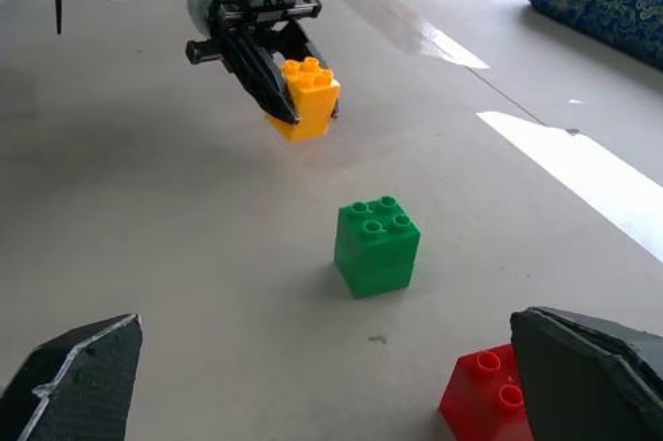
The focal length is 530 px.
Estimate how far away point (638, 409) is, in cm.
6.5
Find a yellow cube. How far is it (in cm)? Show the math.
Location: (307, 94)
Edge pixels: (295, 140), (315, 58)
Span in the image = √((315 − 295)² + (140 − 58)²) = 84 px
True span ≈ 5.2 cm
Distance from the camera = focal length × true span ÷ span in the image = 530 × 5.2 ÷ 84 = 32.8 cm
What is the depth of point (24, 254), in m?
0.292
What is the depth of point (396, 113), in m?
0.391
